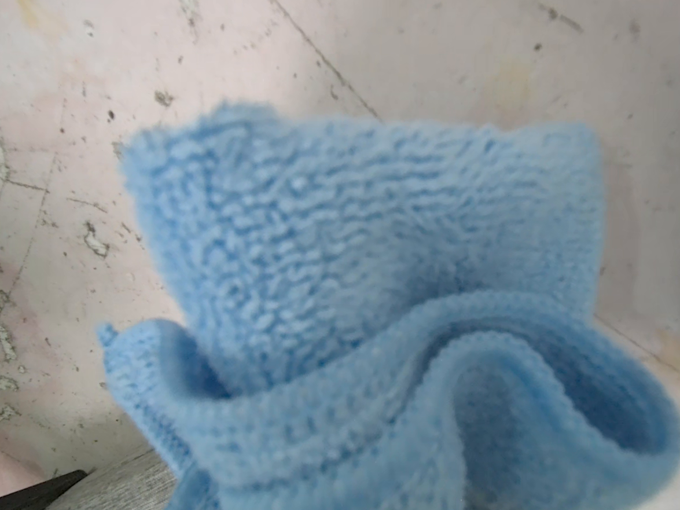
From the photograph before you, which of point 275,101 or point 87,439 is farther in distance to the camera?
point 87,439

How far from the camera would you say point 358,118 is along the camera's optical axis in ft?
0.36

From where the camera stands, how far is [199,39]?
4.77 inches

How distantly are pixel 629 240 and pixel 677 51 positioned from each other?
0.04 m

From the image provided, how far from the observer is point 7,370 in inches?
8.06

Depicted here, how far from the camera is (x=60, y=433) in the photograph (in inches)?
8.12

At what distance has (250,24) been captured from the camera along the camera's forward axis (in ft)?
0.38

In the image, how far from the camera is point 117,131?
14.1cm

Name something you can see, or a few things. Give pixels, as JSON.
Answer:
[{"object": "blue cloth", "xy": [367, 334]}]

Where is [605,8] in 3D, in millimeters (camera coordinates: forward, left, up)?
(84, -59, 50)

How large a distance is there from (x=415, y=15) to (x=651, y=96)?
0.06 m

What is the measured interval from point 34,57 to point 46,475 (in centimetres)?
20.1

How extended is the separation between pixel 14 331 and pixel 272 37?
0.18m

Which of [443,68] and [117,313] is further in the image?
[117,313]

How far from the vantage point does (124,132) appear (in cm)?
14.0

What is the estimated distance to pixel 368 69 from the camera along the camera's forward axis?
0.348ft

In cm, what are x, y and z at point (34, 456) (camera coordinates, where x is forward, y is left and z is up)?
(22.1, 16.4, -10.3)

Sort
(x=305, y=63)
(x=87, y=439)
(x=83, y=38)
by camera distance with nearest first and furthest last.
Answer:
(x=305, y=63) < (x=83, y=38) < (x=87, y=439)
